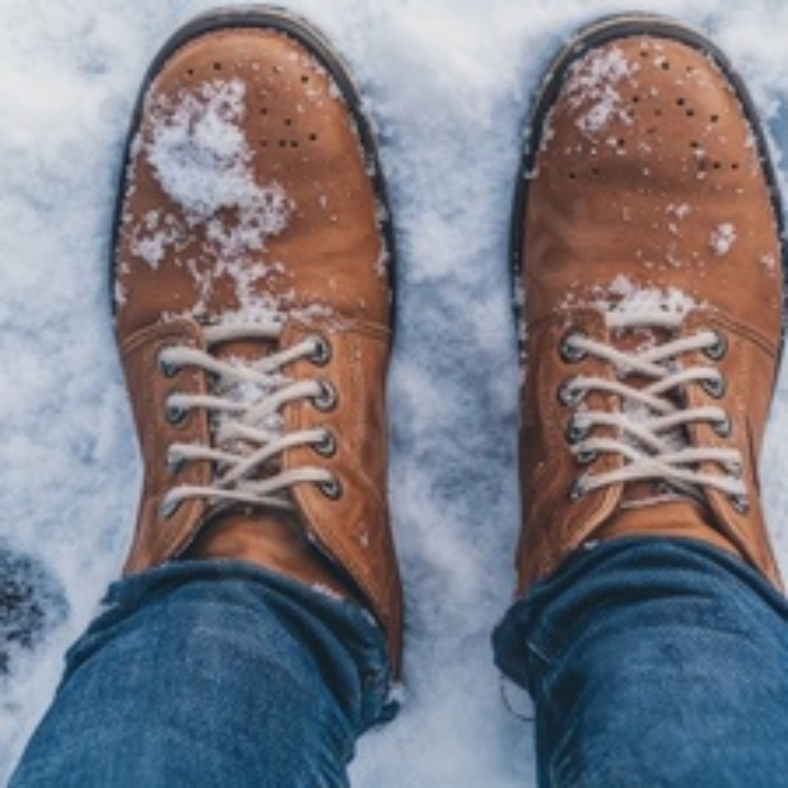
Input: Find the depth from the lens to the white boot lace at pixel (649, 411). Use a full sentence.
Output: The estimated depth of the white boot lace at pixel (649, 411) from the camera is 30.9 in.
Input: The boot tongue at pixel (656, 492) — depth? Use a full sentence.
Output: The range from the camera to the boot tongue at pixel (656, 492) is 30.0 in.
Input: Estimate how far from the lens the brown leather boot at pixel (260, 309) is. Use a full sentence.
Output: Seen from the camera, the brown leather boot at pixel (260, 309) lies at a depth of 31.4 in.
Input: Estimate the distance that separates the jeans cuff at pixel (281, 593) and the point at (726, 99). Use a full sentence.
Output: The Euclidean distance from the jeans cuff at pixel (281, 593) to the point at (726, 99) measures 11.1 in.
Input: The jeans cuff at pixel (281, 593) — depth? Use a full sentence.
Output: The jeans cuff at pixel (281, 593) is at a depth of 28.3 in.
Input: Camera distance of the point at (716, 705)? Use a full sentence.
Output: Looking through the camera, the point at (716, 705) is about 25.6 in away.
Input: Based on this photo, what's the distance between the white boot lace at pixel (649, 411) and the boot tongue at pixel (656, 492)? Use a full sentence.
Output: The white boot lace at pixel (649, 411) and the boot tongue at pixel (656, 492) are 1.6 in apart.
